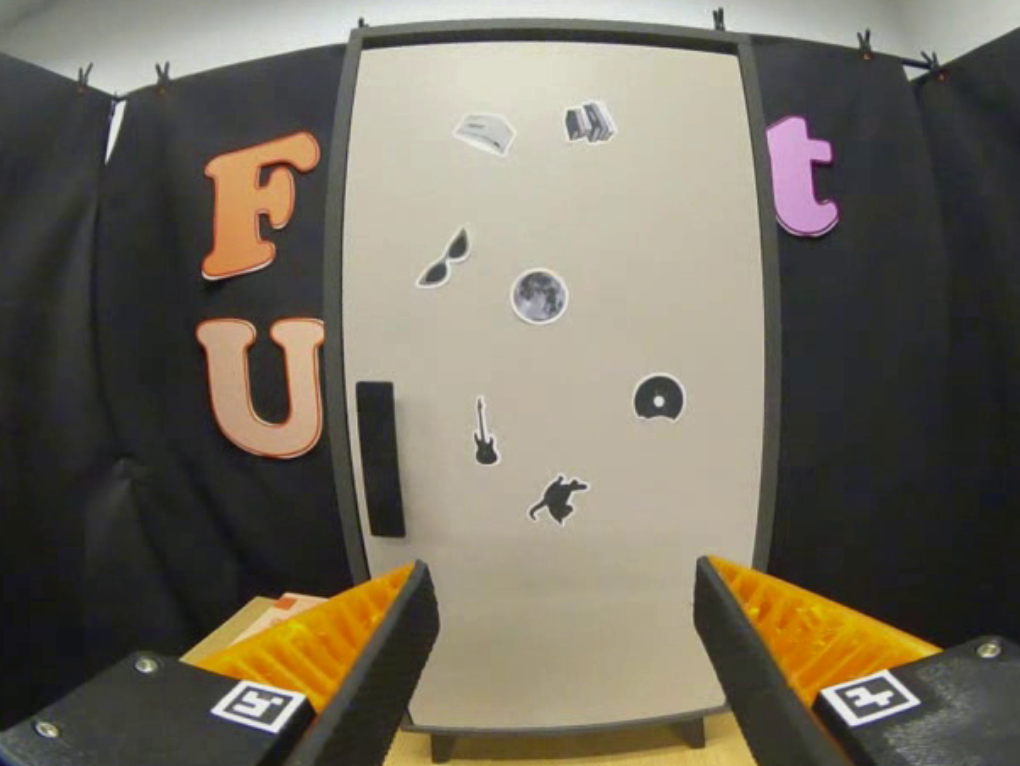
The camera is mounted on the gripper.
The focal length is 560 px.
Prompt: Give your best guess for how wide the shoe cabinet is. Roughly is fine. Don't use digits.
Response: Three hundred forty-two millimetres

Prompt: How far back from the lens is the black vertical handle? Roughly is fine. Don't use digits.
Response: Three hundred ninety-three millimetres

